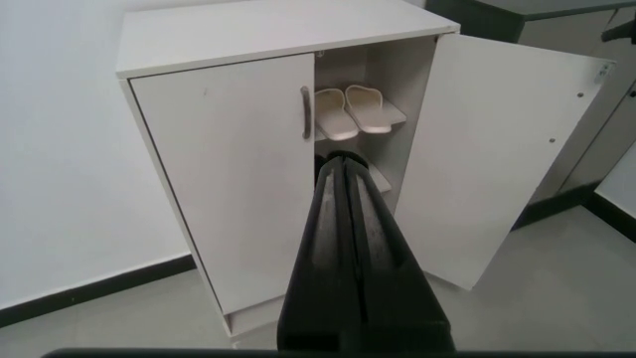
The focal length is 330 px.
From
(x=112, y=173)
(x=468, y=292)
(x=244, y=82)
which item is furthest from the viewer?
(x=468, y=292)

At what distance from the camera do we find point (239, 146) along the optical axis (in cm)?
51.9

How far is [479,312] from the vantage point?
1.025 meters

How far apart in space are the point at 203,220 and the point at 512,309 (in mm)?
1016

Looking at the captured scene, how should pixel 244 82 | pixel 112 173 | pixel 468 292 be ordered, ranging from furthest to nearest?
pixel 468 292, pixel 112 173, pixel 244 82

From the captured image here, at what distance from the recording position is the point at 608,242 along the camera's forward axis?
4.136 ft

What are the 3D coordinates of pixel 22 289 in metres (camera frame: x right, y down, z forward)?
(-0.817, 0.295, 0.898)

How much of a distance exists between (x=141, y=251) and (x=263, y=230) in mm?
517

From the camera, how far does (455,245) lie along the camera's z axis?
0.808 metres

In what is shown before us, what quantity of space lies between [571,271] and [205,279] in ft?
4.117

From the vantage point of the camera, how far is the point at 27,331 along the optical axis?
0.935 m

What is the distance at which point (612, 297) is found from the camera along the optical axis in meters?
1.110

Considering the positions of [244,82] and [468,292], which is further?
[468,292]

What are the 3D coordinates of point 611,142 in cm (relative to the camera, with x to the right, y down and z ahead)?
(100.6, -13.9, 110.7)

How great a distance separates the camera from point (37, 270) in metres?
0.876

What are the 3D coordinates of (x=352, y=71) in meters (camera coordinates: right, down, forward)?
(0.090, -0.291, 0.844)

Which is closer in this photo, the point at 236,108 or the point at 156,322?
the point at 236,108

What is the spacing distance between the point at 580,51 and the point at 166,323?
4.133 ft

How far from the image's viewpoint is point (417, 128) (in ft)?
2.206

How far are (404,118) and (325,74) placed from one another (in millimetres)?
240

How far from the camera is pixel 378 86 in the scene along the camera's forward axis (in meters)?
0.814

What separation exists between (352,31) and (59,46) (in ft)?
1.745

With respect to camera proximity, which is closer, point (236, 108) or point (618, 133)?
point (236, 108)
